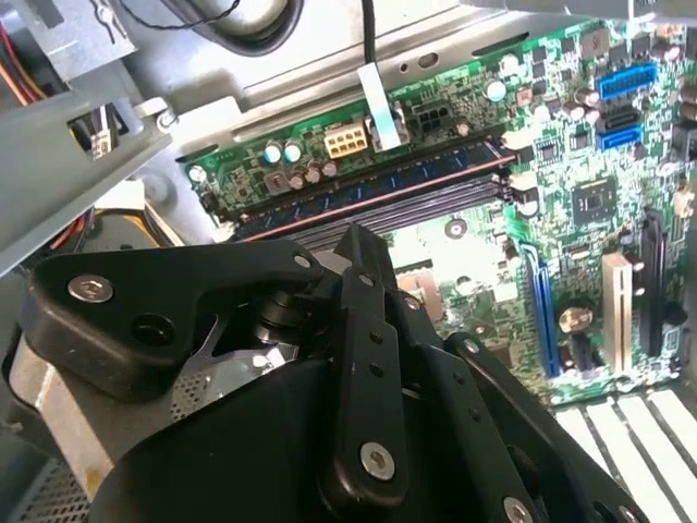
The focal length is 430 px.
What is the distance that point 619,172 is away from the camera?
0.702 feet

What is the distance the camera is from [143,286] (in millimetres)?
76

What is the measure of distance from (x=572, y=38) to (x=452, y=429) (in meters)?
0.182

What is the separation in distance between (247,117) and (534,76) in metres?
0.135

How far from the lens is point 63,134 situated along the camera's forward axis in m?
0.151

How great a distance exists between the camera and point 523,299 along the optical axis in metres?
0.257

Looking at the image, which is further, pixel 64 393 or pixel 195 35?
pixel 195 35

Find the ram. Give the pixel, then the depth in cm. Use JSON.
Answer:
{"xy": [404, 181], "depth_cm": 19.0}

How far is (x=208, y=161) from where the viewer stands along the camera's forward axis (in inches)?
8.55

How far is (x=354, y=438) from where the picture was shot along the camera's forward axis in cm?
6.4

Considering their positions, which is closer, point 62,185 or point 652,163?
point 62,185

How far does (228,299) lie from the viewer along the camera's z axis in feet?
0.306

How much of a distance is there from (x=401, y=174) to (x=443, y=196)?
3.2 cm

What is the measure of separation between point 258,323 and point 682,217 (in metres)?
0.234

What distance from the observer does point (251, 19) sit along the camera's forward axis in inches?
7.66

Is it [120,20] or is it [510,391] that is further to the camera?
[120,20]

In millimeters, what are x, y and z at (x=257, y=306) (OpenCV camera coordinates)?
(-22, 11, 106)

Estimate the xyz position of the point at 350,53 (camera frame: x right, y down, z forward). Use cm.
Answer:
(0.1, -9.7, 20.2)
